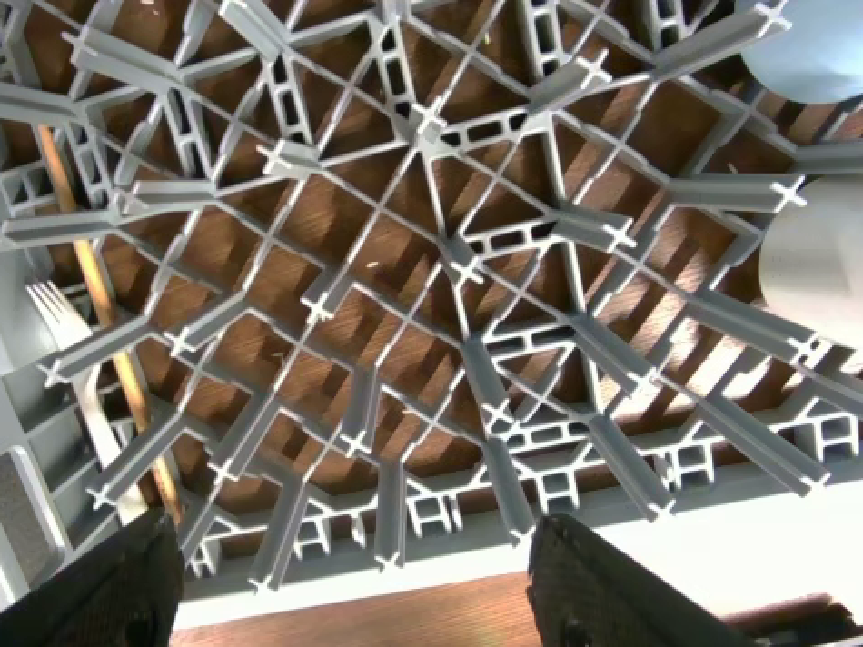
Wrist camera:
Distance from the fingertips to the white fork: 245 millimeters.
